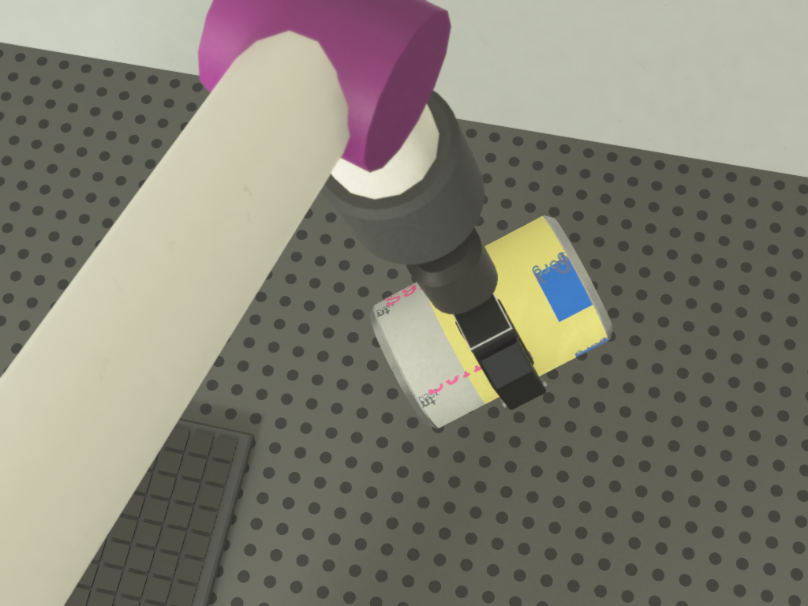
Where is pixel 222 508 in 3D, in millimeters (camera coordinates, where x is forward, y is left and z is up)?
(970, 137, -156)

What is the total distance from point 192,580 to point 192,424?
0.121 meters

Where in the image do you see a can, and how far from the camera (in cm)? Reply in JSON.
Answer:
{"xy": [533, 303], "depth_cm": 64.0}

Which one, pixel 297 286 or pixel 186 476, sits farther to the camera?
pixel 297 286

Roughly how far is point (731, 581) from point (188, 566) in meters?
0.405

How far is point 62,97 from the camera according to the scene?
1.124 meters

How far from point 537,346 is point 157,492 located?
43.1 cm

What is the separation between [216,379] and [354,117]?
0.667m

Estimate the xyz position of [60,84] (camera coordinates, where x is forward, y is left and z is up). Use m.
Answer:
(1.129, 0.303, 0.193)

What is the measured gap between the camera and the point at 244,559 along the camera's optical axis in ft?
3.180

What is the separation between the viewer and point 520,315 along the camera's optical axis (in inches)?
25.23

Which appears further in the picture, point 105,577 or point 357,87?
point 105,577

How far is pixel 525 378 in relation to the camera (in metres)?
0.566

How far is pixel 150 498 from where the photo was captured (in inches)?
38.21

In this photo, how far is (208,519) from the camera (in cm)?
96.4

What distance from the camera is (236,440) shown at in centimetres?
99.0

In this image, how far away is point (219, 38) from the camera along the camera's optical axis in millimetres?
389

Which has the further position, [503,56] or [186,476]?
[503,56]
